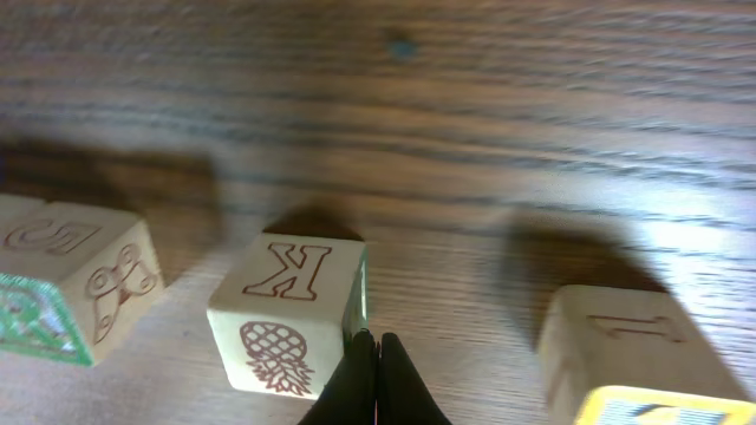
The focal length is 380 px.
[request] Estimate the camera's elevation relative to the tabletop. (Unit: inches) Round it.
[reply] 3 inches.
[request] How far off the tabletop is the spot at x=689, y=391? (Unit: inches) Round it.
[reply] 1 inch.
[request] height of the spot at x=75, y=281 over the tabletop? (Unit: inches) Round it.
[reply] 1 inch.
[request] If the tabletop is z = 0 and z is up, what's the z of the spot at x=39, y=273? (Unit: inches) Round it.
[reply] 1 inch.
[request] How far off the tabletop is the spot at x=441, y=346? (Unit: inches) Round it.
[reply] 0 inches.
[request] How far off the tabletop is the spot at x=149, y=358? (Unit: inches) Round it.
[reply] 0 inches.
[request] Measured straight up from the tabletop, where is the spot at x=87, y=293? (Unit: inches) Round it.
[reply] 1 inch.
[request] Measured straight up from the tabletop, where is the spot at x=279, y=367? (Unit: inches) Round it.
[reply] 1 inch.
